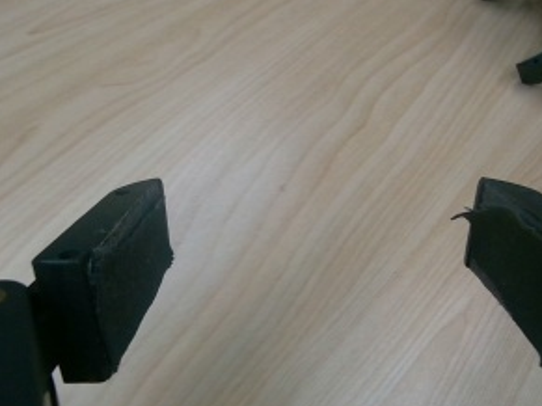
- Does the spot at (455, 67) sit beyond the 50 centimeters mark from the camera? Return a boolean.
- False
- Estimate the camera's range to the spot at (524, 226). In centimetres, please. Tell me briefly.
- Depth: 8.1 centimeters.
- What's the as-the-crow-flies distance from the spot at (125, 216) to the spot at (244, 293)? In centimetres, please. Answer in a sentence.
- The distance is about 11.6 centimeters.
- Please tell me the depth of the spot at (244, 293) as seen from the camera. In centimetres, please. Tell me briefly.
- Somewhere near 19.2 centimeters.
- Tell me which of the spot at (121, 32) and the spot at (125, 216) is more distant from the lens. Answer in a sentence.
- That would be the spot at (121, 32).
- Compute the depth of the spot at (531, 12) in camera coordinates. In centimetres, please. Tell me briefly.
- Estimated at 33.8 centimeters.
